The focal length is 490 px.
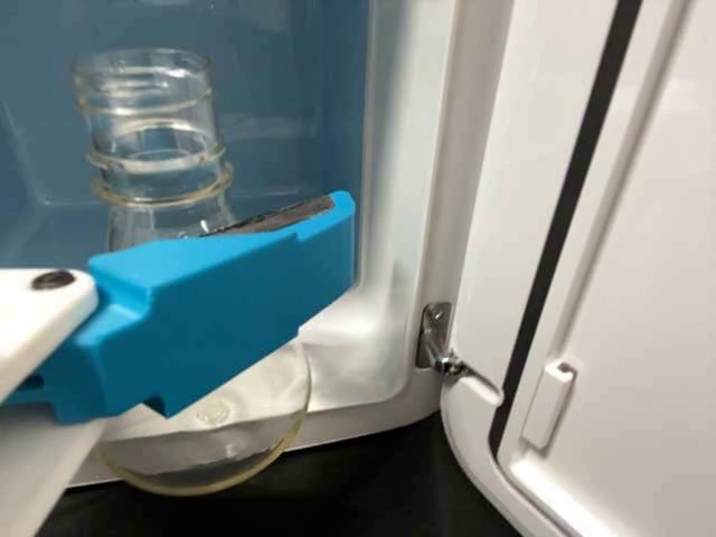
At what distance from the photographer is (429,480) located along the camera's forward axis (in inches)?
8.32

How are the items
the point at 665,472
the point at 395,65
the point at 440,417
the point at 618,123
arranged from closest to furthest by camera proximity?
the point at 618,123, the point at 665,472, the point at 395,65, the point at 440,417

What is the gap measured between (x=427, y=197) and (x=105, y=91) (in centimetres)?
9.9

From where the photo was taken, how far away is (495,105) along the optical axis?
14.3cm

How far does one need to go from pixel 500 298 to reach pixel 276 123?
23.2 cm

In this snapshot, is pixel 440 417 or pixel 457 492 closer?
pixel 457 492

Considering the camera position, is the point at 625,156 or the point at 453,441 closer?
the point at 625,156

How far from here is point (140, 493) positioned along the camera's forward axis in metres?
0.21

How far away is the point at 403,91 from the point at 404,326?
0.09 meters

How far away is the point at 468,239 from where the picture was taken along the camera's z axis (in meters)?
0.17

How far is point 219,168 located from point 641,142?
0.357 ft

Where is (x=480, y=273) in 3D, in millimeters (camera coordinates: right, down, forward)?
(44, 1, 167)

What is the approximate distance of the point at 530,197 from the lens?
0.462 ft

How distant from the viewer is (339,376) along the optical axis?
22.7 centimetres

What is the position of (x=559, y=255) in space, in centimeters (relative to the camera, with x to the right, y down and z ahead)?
(5.9, -0.4, 13.9)

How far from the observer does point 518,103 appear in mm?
136

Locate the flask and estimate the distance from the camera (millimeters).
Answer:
[151,144], 126 millimeters

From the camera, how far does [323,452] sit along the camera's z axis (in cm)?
22.3
